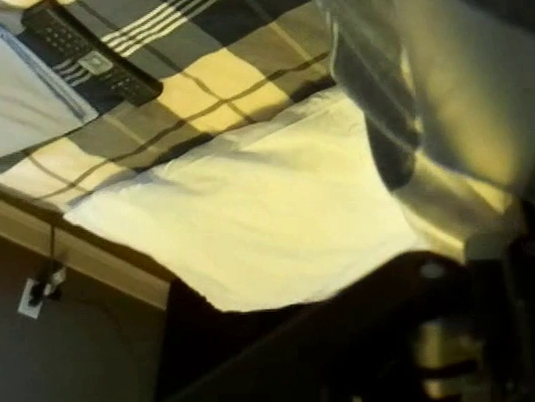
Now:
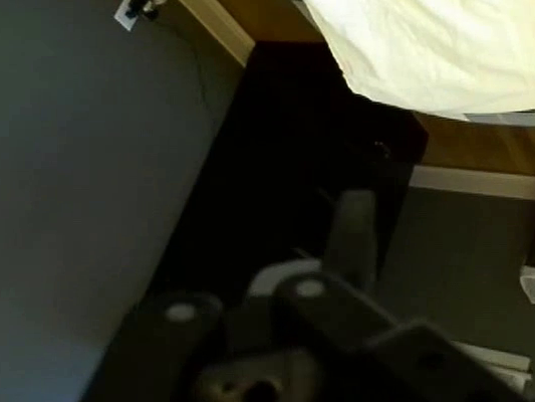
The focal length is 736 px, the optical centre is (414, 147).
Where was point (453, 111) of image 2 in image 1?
[316, 294]
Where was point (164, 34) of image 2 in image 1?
[72, 308]
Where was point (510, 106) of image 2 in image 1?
[356, 274]
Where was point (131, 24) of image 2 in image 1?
[37, 311]
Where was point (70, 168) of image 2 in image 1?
out of view
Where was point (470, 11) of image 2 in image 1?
[273, 212]
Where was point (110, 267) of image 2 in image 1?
out of view
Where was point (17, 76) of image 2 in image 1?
out of view
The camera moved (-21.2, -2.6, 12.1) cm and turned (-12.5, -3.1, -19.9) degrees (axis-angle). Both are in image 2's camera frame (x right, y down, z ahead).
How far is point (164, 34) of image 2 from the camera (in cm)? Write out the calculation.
Match in image 1: (72, 308)
Lens distortion: small
Without the rotation = (72, 308) rotated by (12.5, 3.1, 19.9) degrees = (115, 32)
Disparity in x = 115 - 164 = -49 px
Pixels from centre = 115 - 414 = -299 px
Depth = (focal length · move right - pixels from centre · move ahead) / disparity = (736 · (-21.2) - (-299) · 12.1) / (-49) = (-15603.2 - (-3617.9)) / (-49) = -11985.3 / (-49) = 244.6 cm
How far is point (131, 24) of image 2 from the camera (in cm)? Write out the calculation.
Match in image 1: (37, 311)
Lens distortion: small
Without the rotation = (37, 311) rotated by (12.5, 3.1, 19.9) degrees = (82, 23)
Disparity in x = 82 - 131 = -49 px
Pixels from centre = 82 - 414 = -332 px
Depth = (focal length · move right - pixels from centre · move ahead) / disparity = (736 · (-21.2) - (-332) · 12.1) / (-49) = (-15603.2 - (-4017.2)) / (-49) = -11586 / (-49) = 236.4 cm
